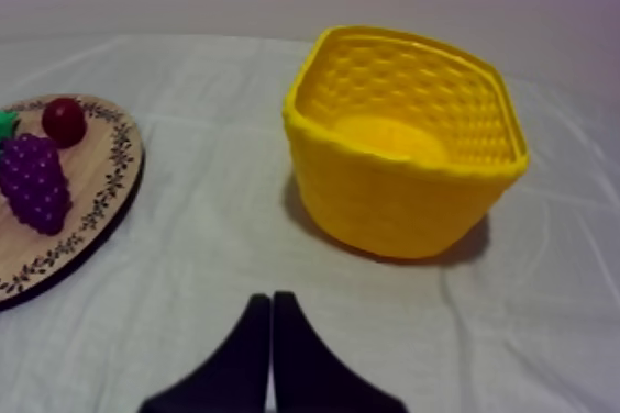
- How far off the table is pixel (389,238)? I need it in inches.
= 1.2
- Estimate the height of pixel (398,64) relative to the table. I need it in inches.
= 2.9
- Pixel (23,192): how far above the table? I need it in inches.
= 1.5
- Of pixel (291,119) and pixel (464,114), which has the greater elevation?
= pixel (291,119)
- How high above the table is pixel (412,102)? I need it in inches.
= 1.3
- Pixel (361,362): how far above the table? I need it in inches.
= 0.0
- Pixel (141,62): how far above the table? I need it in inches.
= 0.0
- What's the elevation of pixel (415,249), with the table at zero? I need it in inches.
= 0.8
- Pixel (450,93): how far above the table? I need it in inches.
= 2.3
